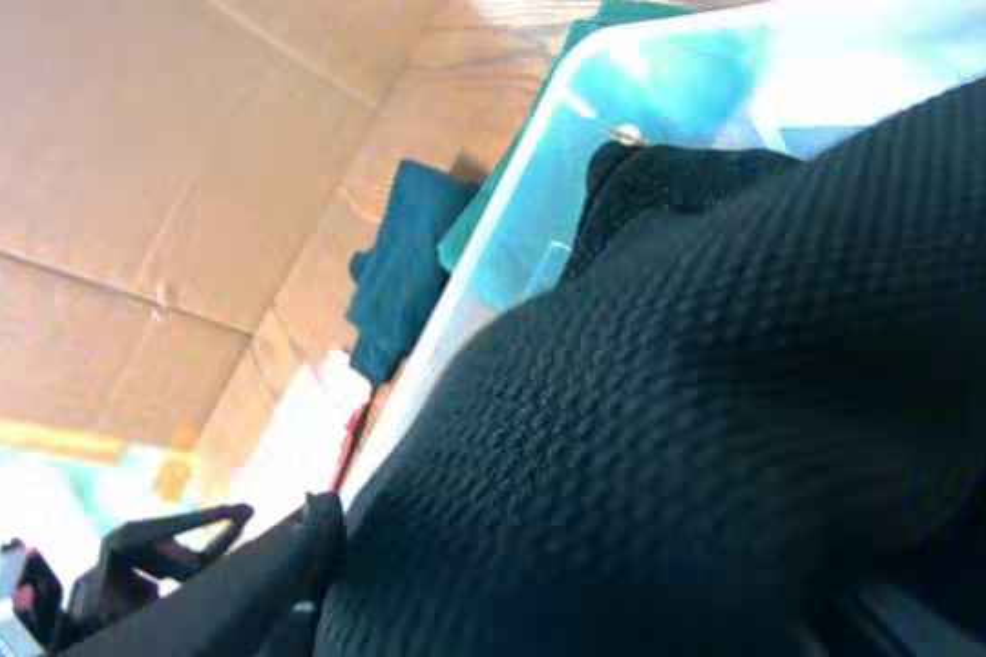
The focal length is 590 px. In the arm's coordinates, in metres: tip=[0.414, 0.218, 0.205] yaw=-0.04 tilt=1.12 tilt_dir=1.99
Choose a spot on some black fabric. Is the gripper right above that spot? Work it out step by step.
Black fabric: at (753, 365)
Spot straight below the gripper: (544, 543)
Error right in the image ≈ 0.038 m
Error up in the image ≈ 0.021 m
Image right, in the arm's axes = (cos(yaw), sin(yaw)) = (cos(-0.04), sin(-0.04)) = (0.999, -0.040)
Image up, in the arm's axes = (-sin(yaw), cos(yaw)) = (0.040, 0.999)
Move = error right · image right + error up · image up = 0.038 · (0.999, -0.040) + 0.021 · (0.040, 0.999) = (0.039, 0.019) m
Goal = tip + move = (0.414, 0.218) + (0.039, 0.019) = (0.453, 0.237) m
Length of the move = √(0.039² + 0.019²) = 0.043 m
Lined up (within 0.02 m)? 0.043 ≥ 0.02, so no
